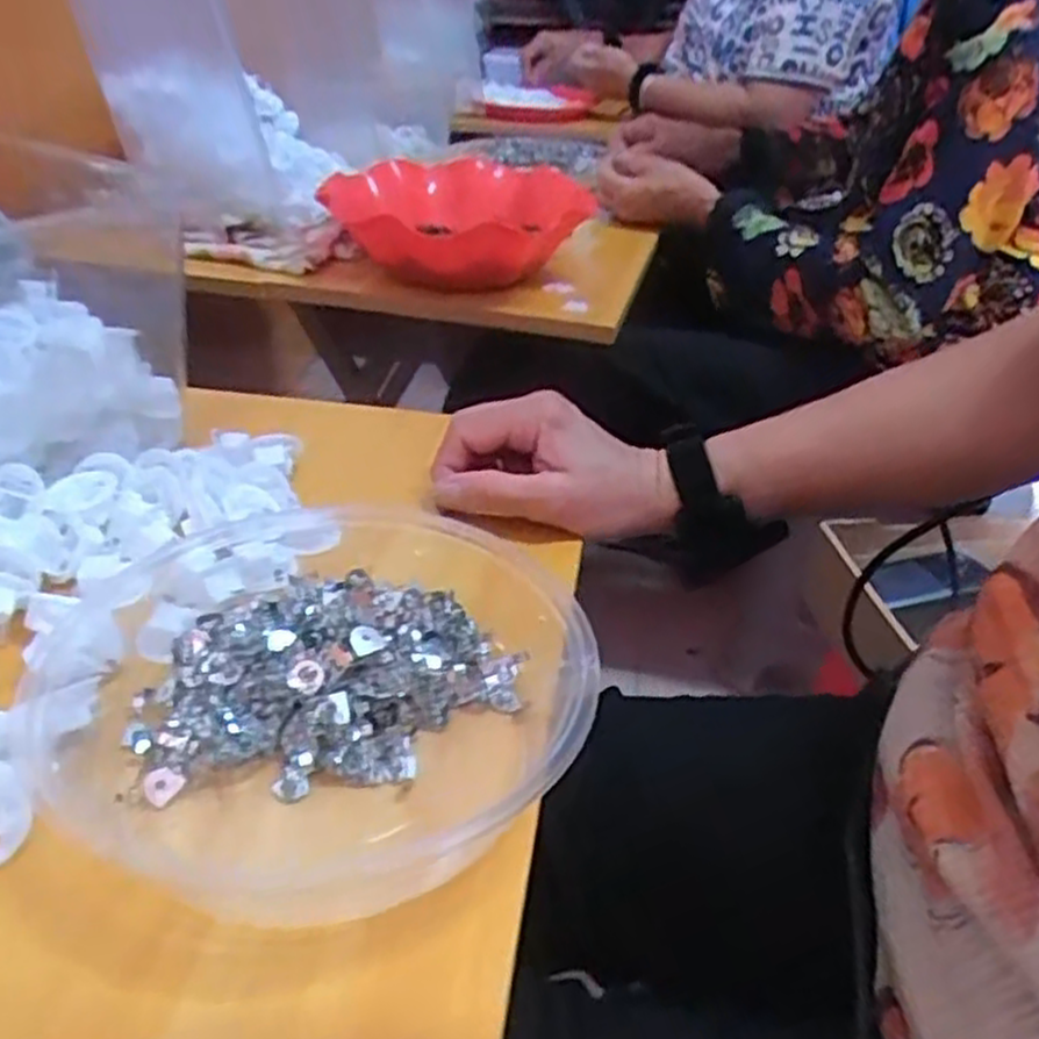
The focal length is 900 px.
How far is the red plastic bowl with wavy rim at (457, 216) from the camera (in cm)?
77.3
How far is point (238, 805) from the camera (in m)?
0.33
